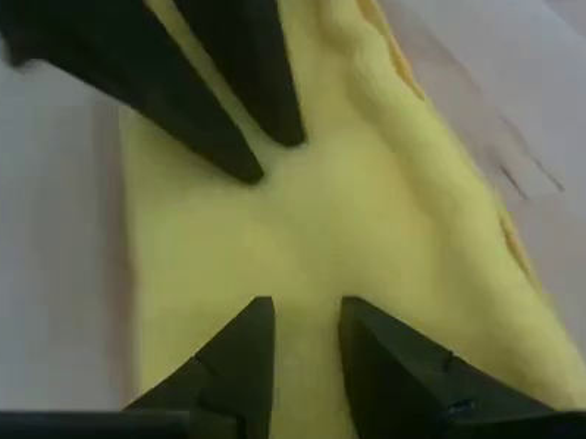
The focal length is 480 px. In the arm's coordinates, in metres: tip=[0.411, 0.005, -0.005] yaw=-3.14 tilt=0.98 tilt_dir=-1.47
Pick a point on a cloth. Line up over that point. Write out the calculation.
Cloth: pixel (372, 220)
Going straight down, the gripper lands at: (308, 327)
Error right in the image ~ 0.018 m
Error up in the image ~ 0.027 m
Image right, in the arm's axes = (cos(yaw), sin(yaw)) = (cos(-3.14), sin(-3.14)) = (-1.000, -0.002)
Image up, in the arm's axes = (-sin(yaw), cos(yaw)) = (0.002, -1.000)
Move = error right * image right + error up * image up = 0.018 * (-1.000, -0.002) + 0.027 * (0.002, -1.000) = (-0.018, -0.027) m
Goal = tip + move = (0.411, 0.005) + (-0.018, -0.027) = (0.393, -0.022) m
Distance to move = sqrt((-0.018)**2 + (-0.027)**2) = 0.032 m
Lined up before the move (within 0.02 m)? 0.032 >= 0.02, so no
